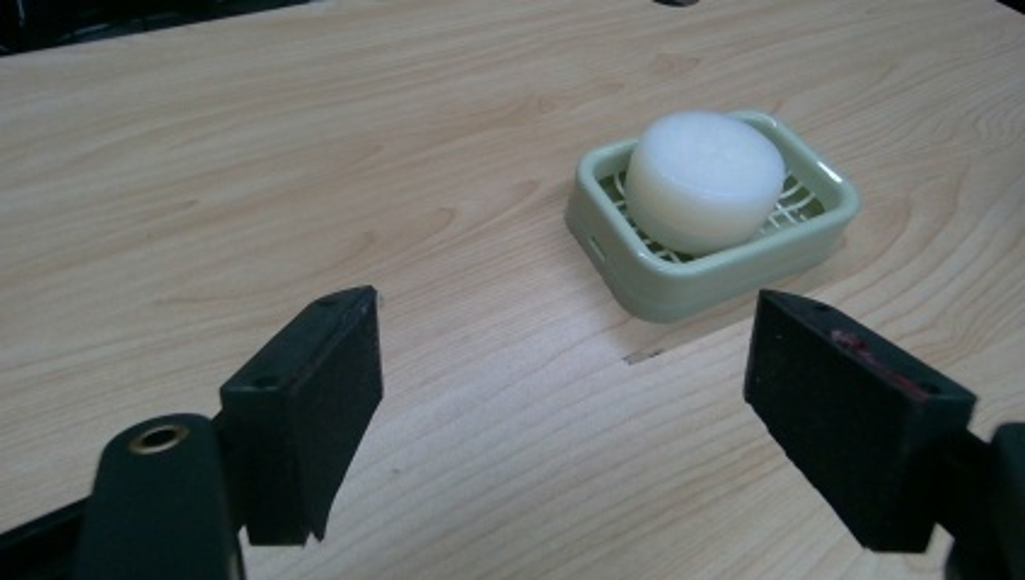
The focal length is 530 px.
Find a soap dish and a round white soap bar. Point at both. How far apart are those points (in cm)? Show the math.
Soap dish: at (668, 283), depth ≈ 21.6 cm
Round white soap bar: at (707, 175), depth ≈ 21.6 cm
Offset across the image ≈ 4.8 cm
Depth offset = 21.6 − 21.6 = 0.0 cm
Distance = √(offset across the image² + depth offset²) = √(4.8² + 0.0²) = 4.8 cm
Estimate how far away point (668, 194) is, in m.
0.22
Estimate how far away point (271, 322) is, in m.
0.23
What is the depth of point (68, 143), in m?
0.28
